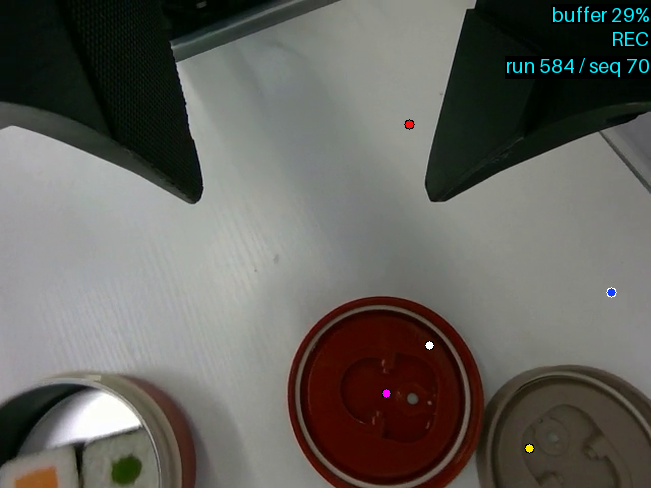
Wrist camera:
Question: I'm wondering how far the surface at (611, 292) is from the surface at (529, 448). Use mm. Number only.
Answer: 123

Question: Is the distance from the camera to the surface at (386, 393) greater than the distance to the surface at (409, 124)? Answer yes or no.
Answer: No

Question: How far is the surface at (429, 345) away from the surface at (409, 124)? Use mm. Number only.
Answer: 170

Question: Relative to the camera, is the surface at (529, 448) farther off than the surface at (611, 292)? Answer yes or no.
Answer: No

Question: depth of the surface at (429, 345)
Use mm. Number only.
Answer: 252

